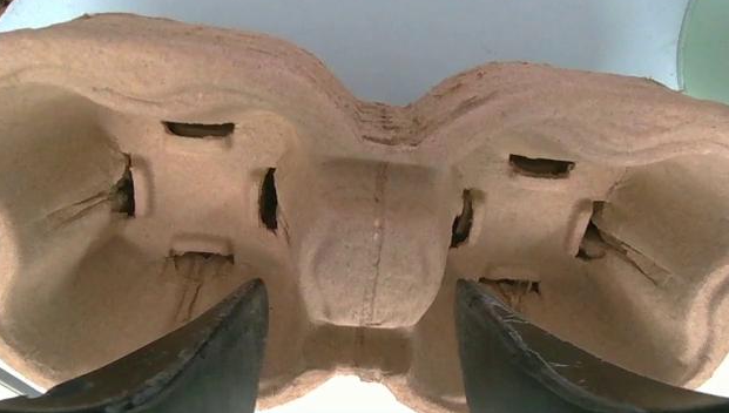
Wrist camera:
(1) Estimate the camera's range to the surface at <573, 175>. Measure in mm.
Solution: Roughly 161mm.
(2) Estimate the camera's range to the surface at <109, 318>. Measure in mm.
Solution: Roughly 152mm.
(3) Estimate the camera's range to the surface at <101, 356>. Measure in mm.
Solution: Roughly 144mm.
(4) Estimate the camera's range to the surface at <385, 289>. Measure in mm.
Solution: Roughly 130mm.
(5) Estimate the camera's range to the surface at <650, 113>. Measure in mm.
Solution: Roughly 113mm.
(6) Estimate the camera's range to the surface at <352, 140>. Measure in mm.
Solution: Roughly 116mm.
